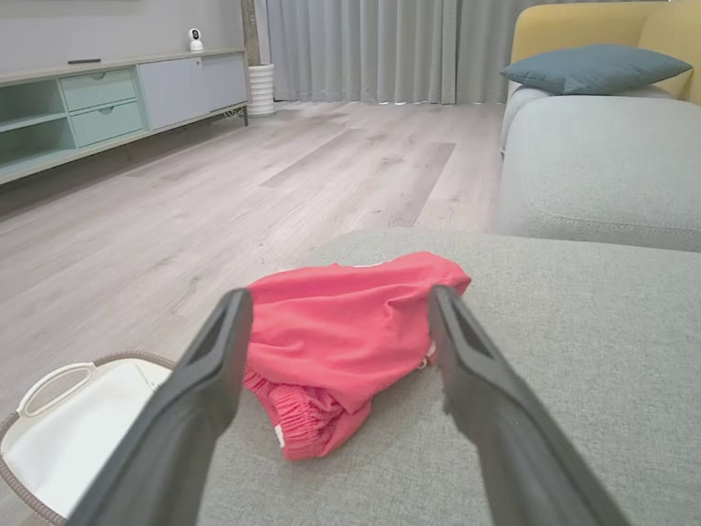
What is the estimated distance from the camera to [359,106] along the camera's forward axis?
3.666 m

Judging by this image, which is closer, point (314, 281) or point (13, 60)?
point (314, 281)

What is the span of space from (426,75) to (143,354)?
351.8 centimetres

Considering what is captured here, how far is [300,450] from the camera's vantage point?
0.806 feet

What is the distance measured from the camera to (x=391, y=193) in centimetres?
175.6

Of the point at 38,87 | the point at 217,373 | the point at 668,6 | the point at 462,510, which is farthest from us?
the point at 668,6

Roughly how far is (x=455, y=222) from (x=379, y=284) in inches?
48.31

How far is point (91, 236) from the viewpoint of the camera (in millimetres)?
1472

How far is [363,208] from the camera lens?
162.0 cm

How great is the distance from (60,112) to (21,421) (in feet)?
5.447

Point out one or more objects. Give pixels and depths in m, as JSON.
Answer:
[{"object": "garment", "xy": [337, 343], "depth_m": 0.285}]

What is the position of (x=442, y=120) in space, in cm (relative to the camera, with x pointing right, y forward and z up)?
(62.7, 305.9, 97.3)

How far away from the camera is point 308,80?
13.010ft

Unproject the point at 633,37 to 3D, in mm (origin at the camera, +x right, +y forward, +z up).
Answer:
(1520, 2375, 1210)

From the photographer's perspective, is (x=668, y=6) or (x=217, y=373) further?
(x=668, y=6)

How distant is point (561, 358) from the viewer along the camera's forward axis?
31.3cm

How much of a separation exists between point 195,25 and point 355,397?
3.332m

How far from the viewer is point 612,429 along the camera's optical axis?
261 millimetres
